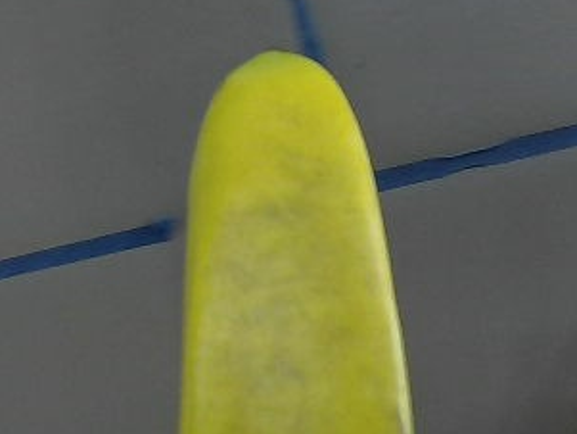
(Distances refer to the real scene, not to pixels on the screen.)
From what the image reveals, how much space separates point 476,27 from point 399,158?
0.230ft

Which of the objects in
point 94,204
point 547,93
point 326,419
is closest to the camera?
point 326,419

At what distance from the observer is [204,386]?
0.127 meters

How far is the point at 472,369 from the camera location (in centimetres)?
41.2

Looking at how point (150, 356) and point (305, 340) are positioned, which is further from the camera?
point (150, 356)

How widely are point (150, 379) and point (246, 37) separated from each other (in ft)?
0.586

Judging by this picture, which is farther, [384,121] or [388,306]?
[384,121]

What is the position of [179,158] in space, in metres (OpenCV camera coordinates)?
(-0.056, -0.030, 0.450)

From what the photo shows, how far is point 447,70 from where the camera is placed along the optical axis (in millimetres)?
429

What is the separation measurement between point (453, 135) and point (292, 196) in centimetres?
30.2

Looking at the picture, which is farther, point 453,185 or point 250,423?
point 453,185

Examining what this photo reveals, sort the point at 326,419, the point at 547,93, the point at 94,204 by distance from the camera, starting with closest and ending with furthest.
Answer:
the point at 326,419 → the point at 547,93 → the point at 94,204

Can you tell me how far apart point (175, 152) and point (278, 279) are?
330 mm

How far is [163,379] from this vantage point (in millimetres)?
439

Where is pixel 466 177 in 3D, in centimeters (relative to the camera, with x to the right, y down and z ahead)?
(8.2, -1.8, 42.2)

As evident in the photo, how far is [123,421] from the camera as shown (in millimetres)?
440

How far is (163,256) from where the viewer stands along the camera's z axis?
0.446 metres

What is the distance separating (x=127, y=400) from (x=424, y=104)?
20.6 centimetres

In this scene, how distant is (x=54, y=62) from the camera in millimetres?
469

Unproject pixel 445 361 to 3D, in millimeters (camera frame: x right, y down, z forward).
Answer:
(72, 67, 414)

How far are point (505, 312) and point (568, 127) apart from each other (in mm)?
88

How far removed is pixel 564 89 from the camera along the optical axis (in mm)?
418

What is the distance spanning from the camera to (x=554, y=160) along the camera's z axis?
0.415m
